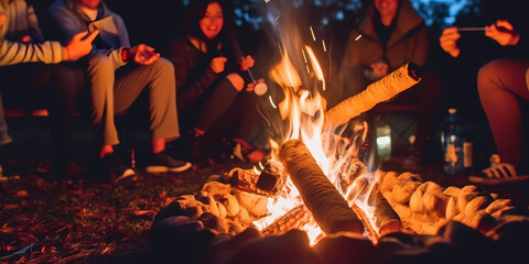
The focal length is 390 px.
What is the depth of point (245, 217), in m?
2.432
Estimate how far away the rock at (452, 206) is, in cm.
197.4
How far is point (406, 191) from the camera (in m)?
2.383
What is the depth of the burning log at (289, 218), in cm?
206.8
